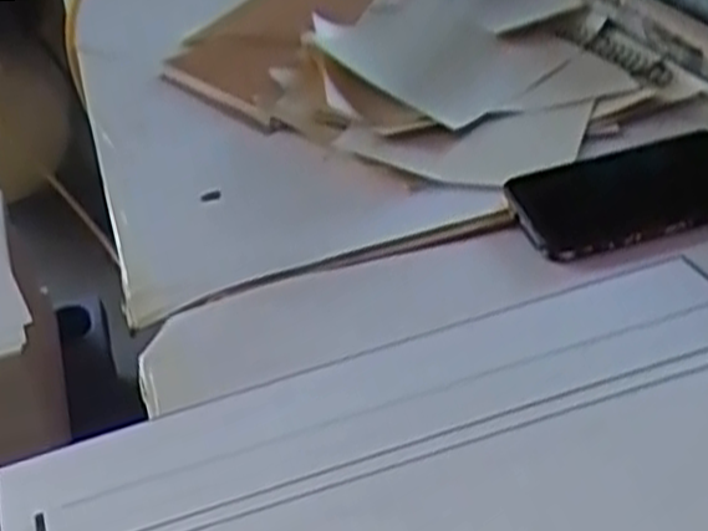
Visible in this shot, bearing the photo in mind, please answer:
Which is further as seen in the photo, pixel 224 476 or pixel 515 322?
pixel 515 322

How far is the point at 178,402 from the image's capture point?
0.52 metres

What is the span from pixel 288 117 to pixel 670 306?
0.35m

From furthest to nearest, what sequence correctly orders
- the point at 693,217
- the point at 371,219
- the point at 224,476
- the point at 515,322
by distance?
the point at 371,219 > the point at 693,217 > the point at 515,322 > the point at 224,476

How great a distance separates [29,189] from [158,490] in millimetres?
1684

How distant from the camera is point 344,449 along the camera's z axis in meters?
0.45

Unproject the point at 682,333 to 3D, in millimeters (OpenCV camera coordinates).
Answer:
(158, 33, 486)

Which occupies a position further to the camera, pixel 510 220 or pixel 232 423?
pixel 510 220

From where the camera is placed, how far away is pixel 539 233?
589 millimetres

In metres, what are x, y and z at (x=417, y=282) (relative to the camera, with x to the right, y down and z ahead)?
(0.036, 0.010, 0.568)

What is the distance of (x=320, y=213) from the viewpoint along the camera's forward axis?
0.68 metres

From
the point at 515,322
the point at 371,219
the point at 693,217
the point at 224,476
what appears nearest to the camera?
the point at 224,476

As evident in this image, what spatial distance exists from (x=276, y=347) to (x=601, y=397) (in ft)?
0.55

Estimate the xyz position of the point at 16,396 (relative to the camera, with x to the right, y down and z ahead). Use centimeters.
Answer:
(-37.3, 14.5, 108.6)

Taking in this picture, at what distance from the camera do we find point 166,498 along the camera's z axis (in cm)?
44.2

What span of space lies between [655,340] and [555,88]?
286mm

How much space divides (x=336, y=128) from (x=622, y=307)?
10.64 inches

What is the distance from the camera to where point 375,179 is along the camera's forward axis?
0.67m

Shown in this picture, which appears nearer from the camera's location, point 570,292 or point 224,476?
point 224,476

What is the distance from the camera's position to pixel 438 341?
521 mm

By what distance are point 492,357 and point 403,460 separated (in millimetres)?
85

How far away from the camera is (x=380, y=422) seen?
18.34 inches

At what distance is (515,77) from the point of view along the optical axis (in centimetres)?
77.9
